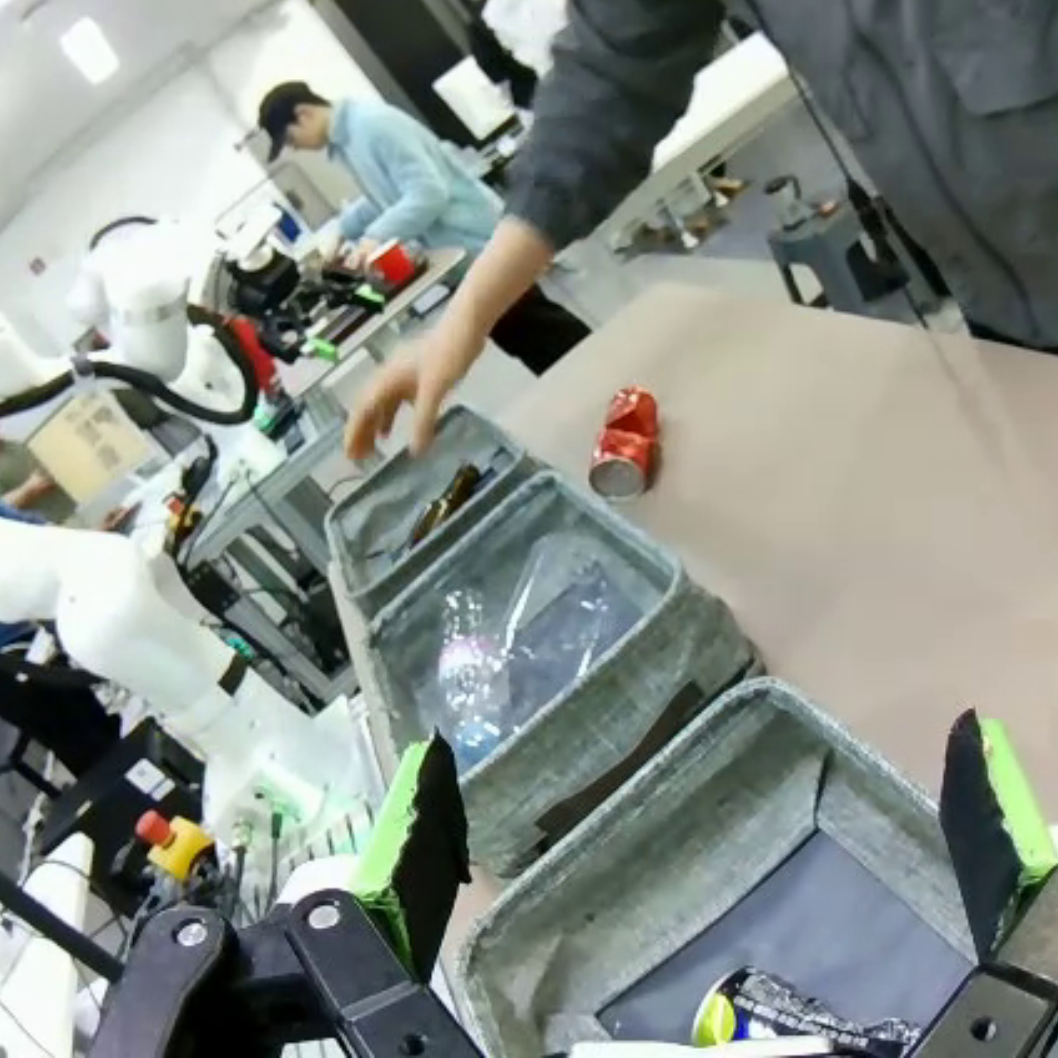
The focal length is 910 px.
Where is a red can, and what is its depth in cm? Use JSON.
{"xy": [630, 435], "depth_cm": 81.2}
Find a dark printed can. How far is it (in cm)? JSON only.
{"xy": [747, 1006], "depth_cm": 32.7}
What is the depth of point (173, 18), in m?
4.400
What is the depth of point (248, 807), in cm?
99.1
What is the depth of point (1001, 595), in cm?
46.1
